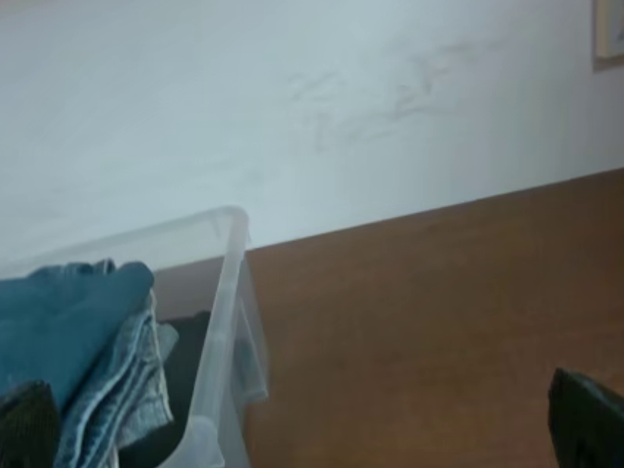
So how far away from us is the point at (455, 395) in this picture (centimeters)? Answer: Estimated at 34.5 centimeters.
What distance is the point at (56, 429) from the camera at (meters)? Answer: 0.092 meters, roughly.
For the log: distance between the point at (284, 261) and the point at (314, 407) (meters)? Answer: Somewhere around 0.254 meters.
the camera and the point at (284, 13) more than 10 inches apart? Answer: yep
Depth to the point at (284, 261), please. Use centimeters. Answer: It's roughly 59.4 centimeters from the lens.
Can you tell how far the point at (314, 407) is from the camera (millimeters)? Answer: Depth: 362 millimeters.
